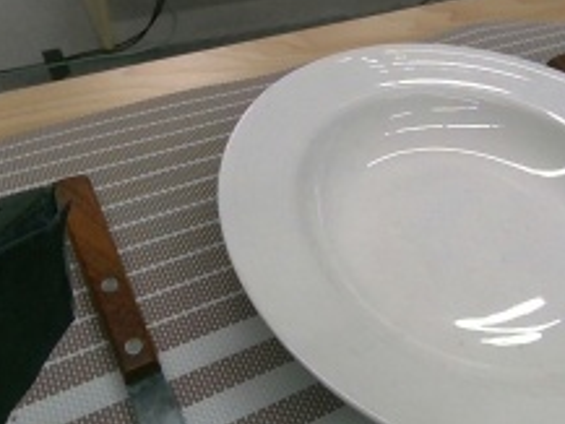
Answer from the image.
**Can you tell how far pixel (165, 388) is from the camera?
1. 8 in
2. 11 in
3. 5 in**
1. 8 in

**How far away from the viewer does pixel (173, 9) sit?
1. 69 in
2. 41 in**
1. 69 in

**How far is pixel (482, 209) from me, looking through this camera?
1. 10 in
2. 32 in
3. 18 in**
1. 10 in

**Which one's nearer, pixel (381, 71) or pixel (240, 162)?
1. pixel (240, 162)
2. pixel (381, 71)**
1. pixel (240, 162)

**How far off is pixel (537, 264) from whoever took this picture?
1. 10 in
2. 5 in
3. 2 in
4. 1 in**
1. 10 in

